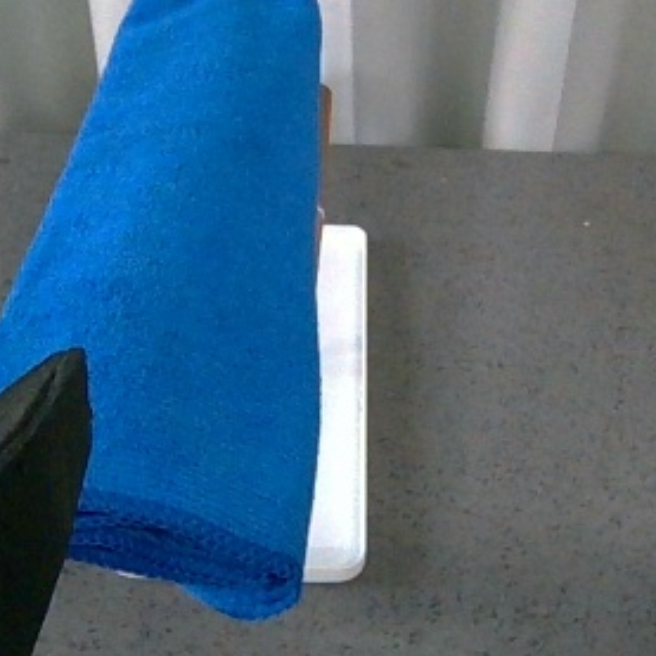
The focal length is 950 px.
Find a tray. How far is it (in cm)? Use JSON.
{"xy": [342, 417], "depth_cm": 46.5}
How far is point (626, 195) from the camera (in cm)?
66.5
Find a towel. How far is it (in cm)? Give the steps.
Position in the image: (178, 273)
Endpoints: (15, 278), (315, 301)
Size in the image = √((315 - 15)² + (301 - 278)²) = 301 px
True size ≈ 10.2 cm
Depth = focal length × true size / size in the image = 950 × 10.2 / 301 = 32.2 cm
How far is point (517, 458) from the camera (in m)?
0.453
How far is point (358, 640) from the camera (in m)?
0.368
